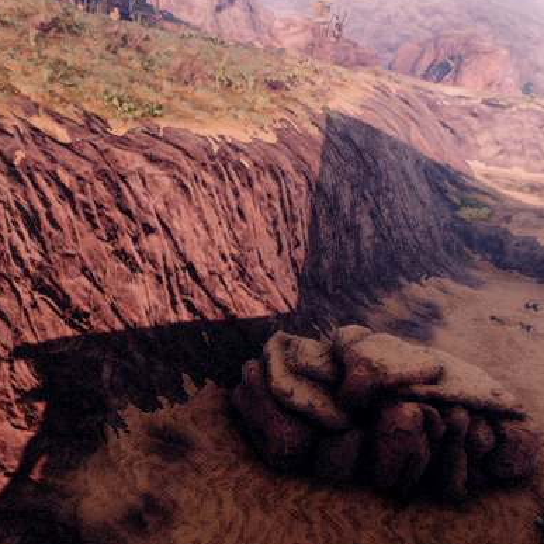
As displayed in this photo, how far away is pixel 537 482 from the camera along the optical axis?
27.2 feet

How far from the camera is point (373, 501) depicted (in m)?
7.18

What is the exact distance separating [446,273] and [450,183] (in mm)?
7600

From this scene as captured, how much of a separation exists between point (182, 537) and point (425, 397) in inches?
171

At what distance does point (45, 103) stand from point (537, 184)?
91.1 feet

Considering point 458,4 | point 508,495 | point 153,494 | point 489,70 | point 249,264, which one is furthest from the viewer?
point 458,4

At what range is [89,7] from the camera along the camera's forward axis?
2203 cm

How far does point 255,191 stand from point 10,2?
392 inches

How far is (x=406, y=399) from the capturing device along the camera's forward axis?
7.38 meters

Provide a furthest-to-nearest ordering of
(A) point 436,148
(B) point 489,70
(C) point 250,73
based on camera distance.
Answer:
(B) point 489,70 → (A) point 436,148 → (C) point 250,73

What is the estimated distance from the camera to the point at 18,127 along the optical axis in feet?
28.4

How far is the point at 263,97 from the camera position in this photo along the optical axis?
14487 millimetres

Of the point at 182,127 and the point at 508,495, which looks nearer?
the point at 508,495

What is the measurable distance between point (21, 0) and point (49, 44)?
2.88 meters

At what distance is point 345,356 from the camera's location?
7822mm

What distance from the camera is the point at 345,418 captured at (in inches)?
290

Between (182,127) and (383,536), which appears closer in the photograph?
(383,536)

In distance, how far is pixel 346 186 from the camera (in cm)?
1457

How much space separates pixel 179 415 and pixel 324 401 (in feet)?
9.07

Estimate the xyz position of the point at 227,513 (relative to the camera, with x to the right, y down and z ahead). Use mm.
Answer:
(-688, 3671, 6428)

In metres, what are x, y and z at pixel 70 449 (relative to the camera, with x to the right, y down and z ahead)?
(-3.24, 2.85, 6.75)

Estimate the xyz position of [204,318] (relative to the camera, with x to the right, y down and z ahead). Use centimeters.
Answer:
(-148, 103, 956)
